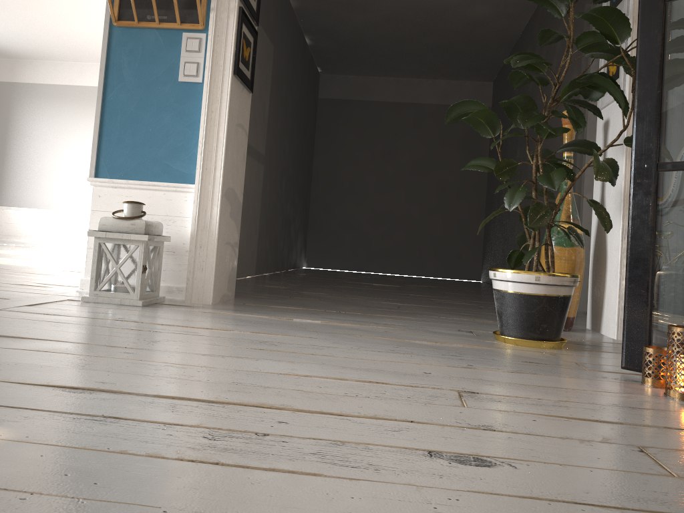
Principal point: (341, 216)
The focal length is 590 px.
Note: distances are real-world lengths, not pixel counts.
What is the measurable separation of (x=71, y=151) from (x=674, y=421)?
9.68 metres

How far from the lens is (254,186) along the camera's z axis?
5485 millimetres

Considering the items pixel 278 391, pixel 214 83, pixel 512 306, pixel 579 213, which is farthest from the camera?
pixel 579 213

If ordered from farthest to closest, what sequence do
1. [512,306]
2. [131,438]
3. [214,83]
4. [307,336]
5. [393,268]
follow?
[393,268]
[214,83]
[512,306]
[307,336]
[131,438]

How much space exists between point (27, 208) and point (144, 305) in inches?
311

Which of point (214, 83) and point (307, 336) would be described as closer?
point (307, 336)

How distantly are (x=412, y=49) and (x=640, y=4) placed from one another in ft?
19.6

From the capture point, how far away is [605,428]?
4.01 feet

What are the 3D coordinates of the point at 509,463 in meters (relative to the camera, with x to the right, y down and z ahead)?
(0.27, 0.40, 0.96)

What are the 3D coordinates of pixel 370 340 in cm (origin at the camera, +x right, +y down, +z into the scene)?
(10, 46, 217)

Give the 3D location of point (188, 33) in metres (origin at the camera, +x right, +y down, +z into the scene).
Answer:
(-0.79, -0.95, 3.06)

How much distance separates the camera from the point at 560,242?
2.93 metres

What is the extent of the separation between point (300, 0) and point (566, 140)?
4.27 m

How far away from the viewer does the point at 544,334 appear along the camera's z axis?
90.8 inches

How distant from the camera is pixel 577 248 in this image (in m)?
2.92

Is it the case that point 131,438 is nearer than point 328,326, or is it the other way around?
point 131,438

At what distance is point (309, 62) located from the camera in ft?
26.5

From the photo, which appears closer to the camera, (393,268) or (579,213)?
(579,213)

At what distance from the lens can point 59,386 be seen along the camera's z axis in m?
1.22

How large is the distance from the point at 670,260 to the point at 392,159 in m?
7.23

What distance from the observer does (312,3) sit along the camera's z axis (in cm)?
651

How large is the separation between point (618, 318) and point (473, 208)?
6113 mm

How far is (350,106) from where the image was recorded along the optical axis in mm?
9078
